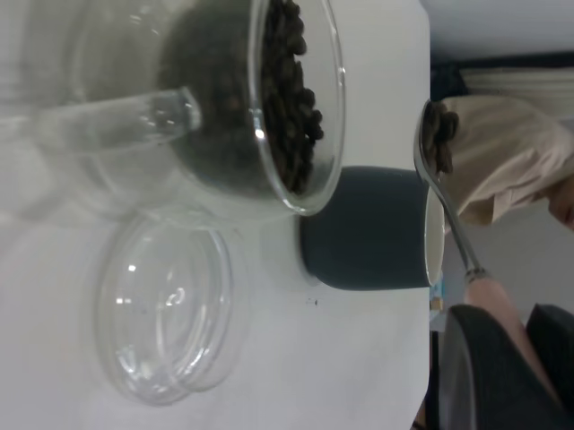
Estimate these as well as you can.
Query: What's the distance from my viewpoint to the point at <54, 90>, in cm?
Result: about 19.1 cm
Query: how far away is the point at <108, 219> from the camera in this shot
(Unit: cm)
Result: about 21.7 cm
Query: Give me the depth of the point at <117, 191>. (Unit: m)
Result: about 0.220 m
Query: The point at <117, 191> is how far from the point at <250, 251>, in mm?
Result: about 116 mm
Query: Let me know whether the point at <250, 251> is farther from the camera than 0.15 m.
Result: yes
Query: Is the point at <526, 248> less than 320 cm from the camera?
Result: yes
